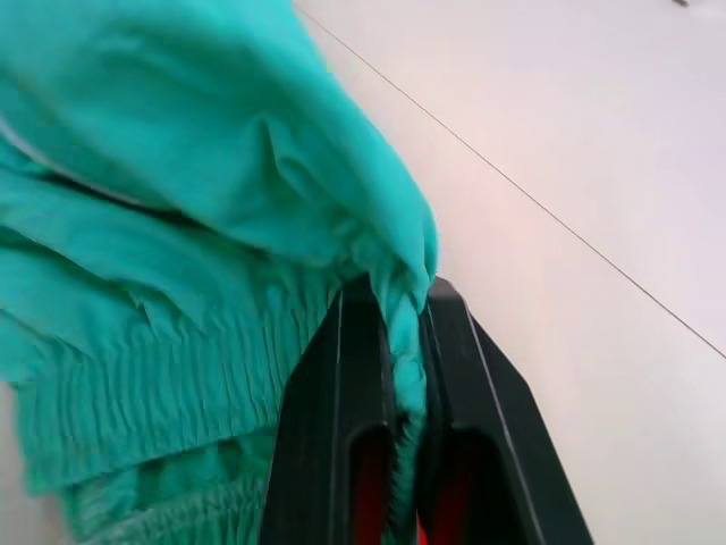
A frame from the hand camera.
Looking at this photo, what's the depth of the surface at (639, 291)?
19.9 centimeters

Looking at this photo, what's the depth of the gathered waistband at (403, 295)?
6.9 centimeters

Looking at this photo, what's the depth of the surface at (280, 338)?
9.5 centimeters

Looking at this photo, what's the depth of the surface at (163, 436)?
8.8 centimeters

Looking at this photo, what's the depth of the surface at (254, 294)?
9.6 centimeters

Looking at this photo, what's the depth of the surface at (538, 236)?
20.5 centimeters

